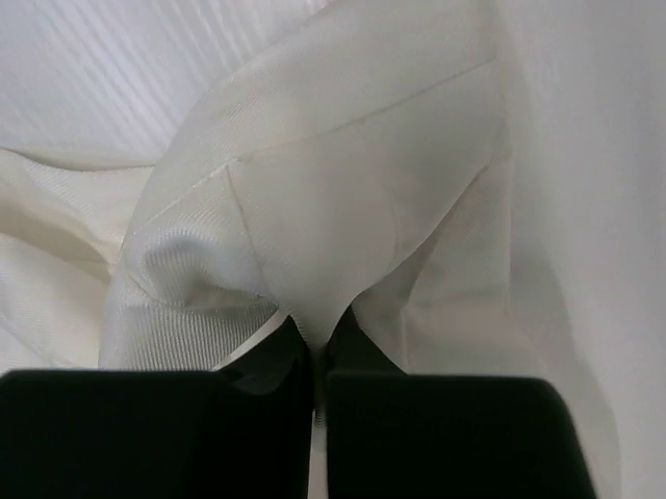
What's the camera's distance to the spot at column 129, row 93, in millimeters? 124
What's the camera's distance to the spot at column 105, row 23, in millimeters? 115
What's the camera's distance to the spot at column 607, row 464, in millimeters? 192
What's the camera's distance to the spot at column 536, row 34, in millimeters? 106
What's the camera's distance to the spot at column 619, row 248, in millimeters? 131
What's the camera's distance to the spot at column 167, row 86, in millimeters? 123
